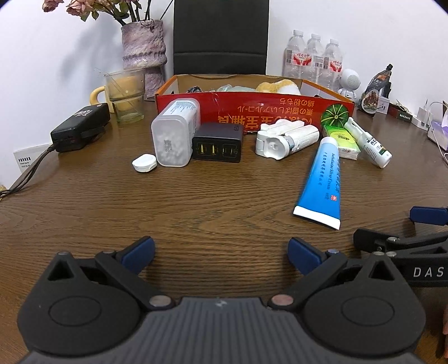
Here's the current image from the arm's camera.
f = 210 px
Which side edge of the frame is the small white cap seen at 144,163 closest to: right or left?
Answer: left
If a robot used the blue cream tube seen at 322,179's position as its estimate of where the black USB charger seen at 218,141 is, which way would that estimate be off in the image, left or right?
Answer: right
